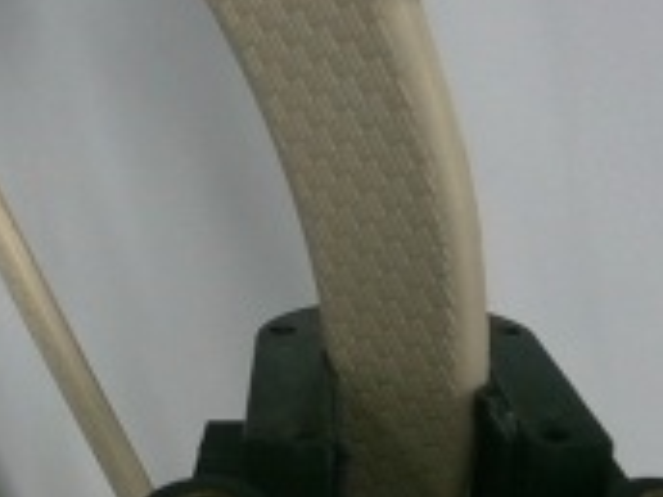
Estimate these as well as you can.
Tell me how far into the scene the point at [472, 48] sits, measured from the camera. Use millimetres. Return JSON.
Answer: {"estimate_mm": 221}
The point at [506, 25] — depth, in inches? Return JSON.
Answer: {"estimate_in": 9}
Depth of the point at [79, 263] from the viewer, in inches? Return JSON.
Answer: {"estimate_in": 7}
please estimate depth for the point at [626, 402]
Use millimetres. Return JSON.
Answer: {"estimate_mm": 217}
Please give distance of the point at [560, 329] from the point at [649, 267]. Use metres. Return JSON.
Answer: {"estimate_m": 0.03}
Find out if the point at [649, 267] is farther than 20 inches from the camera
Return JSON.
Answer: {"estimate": false}
